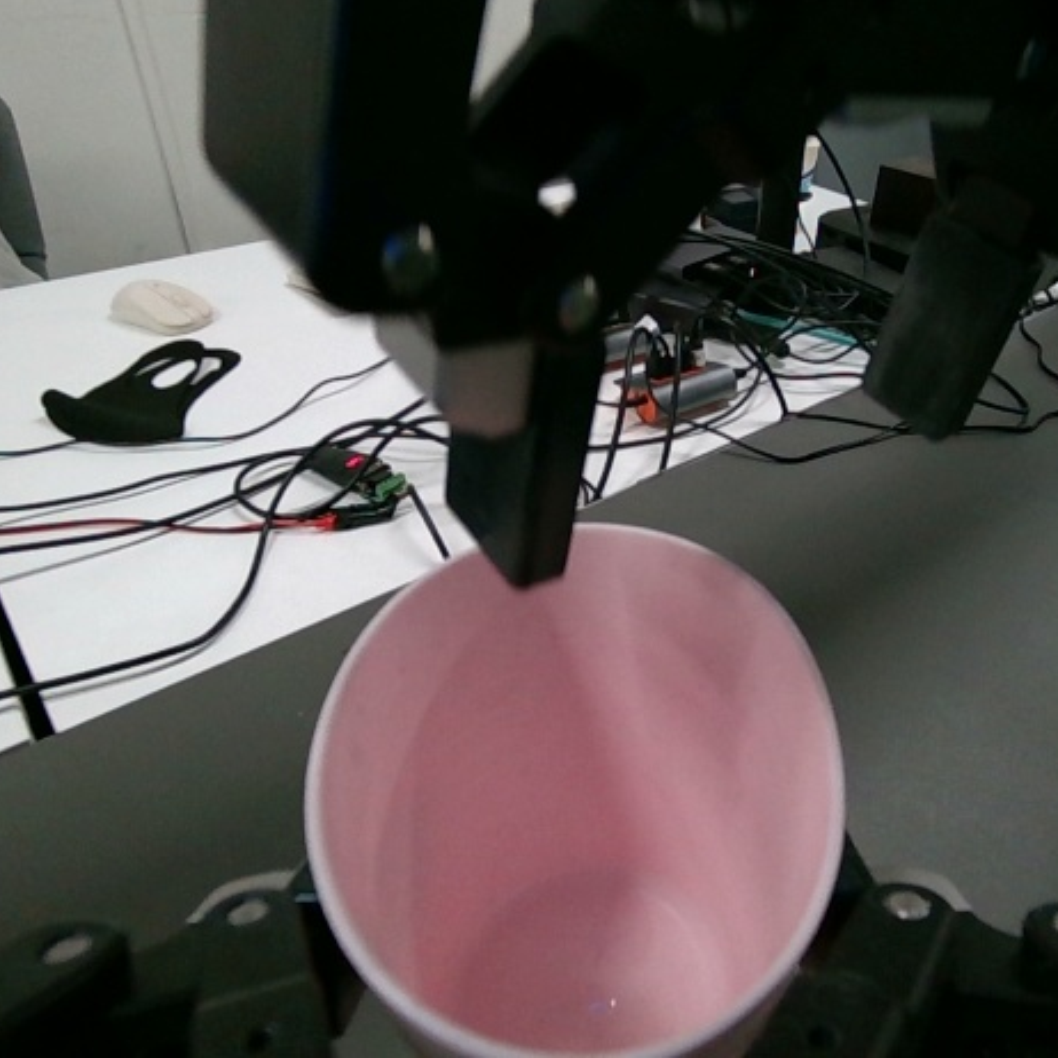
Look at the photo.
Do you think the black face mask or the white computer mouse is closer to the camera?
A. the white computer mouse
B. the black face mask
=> B.
